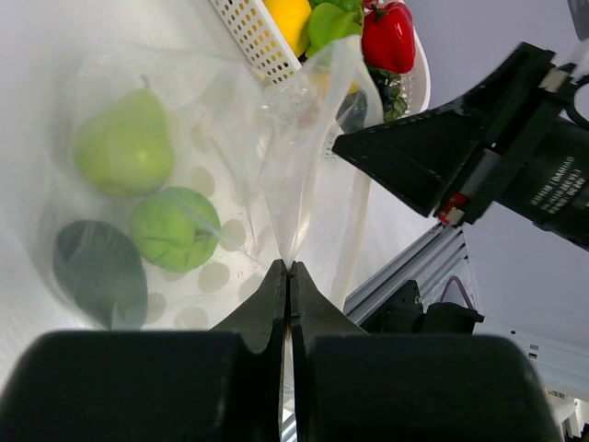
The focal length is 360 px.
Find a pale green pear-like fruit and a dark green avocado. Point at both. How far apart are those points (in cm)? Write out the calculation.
Pale green pear-like fruit: at (123, 151), depth ≈ 31.7 cm
Dark green avocado: at (98, 272), depth ≈ 30.7 cm
Gap in the image plane ≈ 10.7 cm
Depth gap = 31.7 − 30.7 = 1.0 cm
Total distance = √(gap in the image plane² + depth gap²) = √(10.7² + 1.0²) = 10.7 cm
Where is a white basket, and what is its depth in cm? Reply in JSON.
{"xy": [248, 20], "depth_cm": 36.6}
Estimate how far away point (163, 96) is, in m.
0.36
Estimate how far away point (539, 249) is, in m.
0.67
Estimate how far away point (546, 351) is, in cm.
40.6
